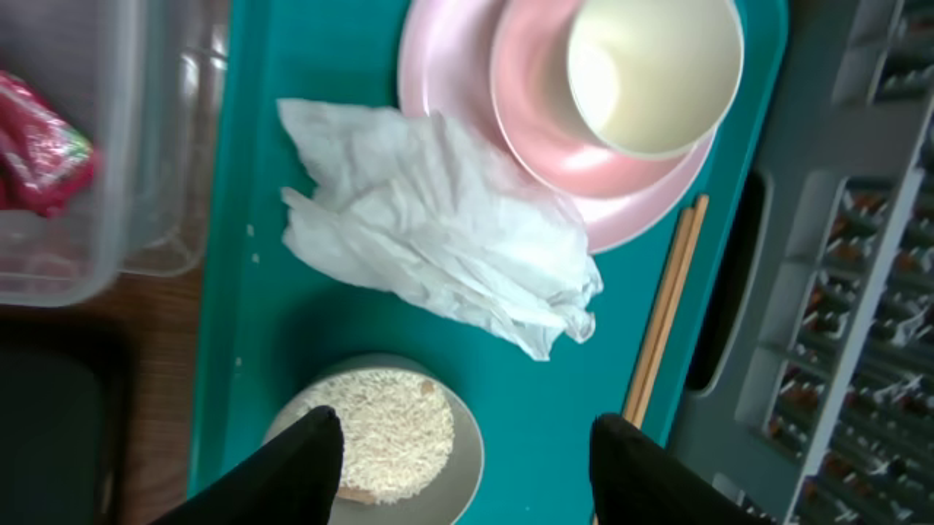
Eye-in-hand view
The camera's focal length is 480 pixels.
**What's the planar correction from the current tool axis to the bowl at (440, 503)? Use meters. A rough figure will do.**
The alignment correction needed for the bowl at (440, 503) in the gripper's own frame is 0.02 meters to the left and 0.19 meters down.

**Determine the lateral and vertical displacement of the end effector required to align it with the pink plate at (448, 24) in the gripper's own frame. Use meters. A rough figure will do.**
Aligning the claw with the pink plate at (448, 24) in gripper coordinates takes 0.01 meters to the left and 0.08 meters up.

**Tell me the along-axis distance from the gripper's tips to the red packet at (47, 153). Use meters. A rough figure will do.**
About 0.14 meters.

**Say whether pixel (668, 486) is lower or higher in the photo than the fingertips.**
Pixel (668, 486) is lower in the photo.

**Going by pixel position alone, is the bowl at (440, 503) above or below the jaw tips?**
The bowl at (440, 503) appears below the jaw tips in the camera image.

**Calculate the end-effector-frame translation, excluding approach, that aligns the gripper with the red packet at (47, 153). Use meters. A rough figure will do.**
Go 0.19 meters to the left and 0.02 meters up.

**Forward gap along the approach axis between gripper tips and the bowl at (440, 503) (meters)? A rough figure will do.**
Something like 0.13 meters.

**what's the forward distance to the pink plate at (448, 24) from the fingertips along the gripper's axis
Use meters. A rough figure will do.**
Roughly 0.21 meters ahead of the tips.

